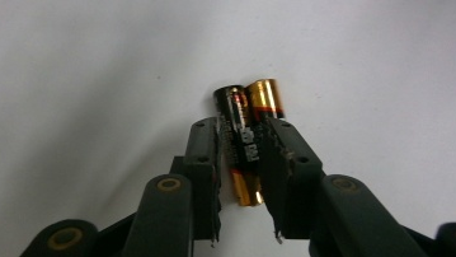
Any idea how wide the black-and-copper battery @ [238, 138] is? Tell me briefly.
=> 1 cm, roughly.
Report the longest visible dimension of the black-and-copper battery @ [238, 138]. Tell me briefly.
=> 5 cm.
